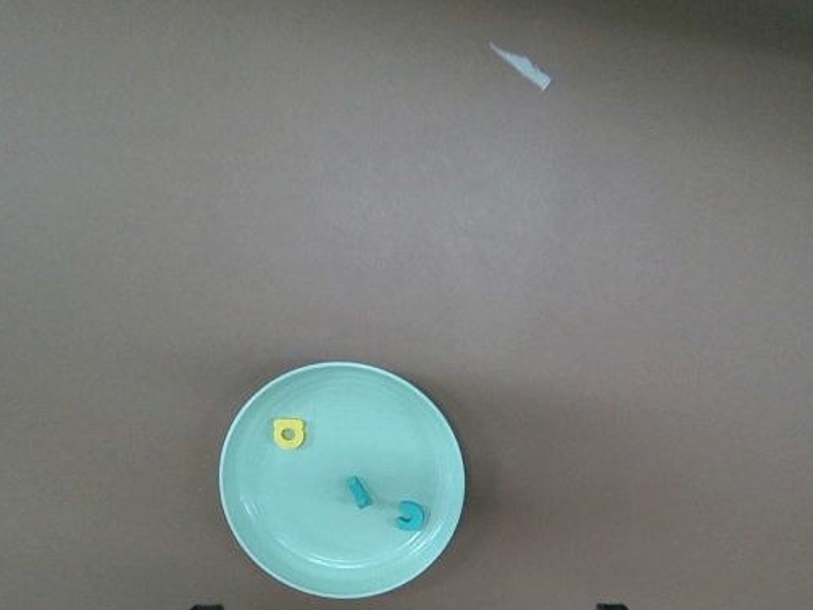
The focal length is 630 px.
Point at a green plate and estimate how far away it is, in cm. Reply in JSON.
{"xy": [373, 430], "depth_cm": 51.6}
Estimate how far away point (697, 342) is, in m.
0.515
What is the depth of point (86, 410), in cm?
51.9
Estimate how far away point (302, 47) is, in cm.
47.7
